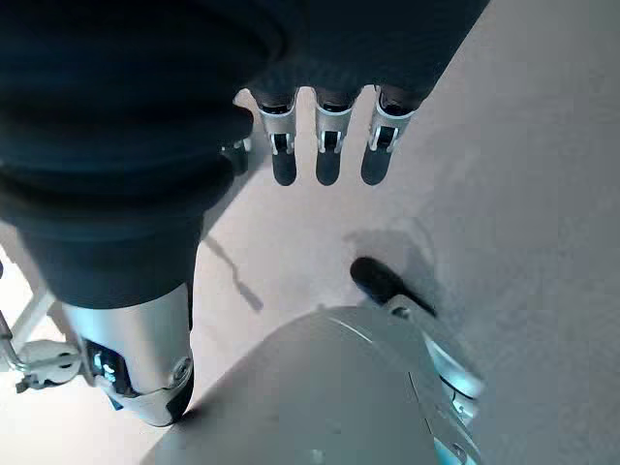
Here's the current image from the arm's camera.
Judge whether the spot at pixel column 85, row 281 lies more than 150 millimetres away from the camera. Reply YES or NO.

NO

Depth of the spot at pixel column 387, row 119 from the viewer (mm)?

about 140 millimetres

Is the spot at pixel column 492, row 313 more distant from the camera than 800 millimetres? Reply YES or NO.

NO

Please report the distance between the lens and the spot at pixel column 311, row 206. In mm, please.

about 708 millimetres

